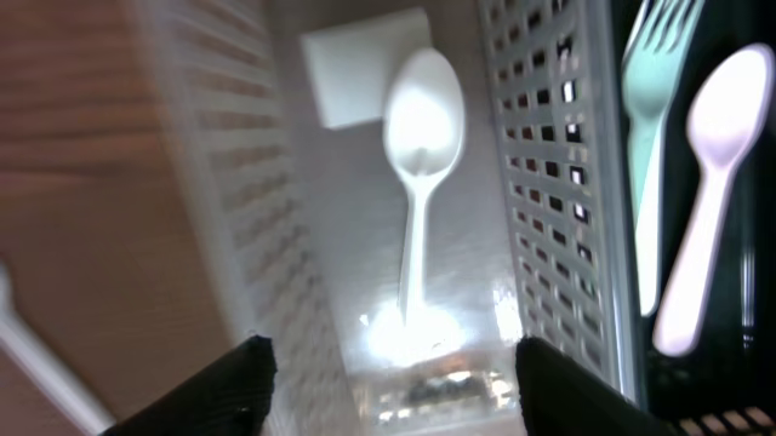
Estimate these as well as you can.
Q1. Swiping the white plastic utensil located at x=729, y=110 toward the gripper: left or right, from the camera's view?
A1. left

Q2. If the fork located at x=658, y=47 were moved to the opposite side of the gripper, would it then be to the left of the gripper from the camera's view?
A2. yes

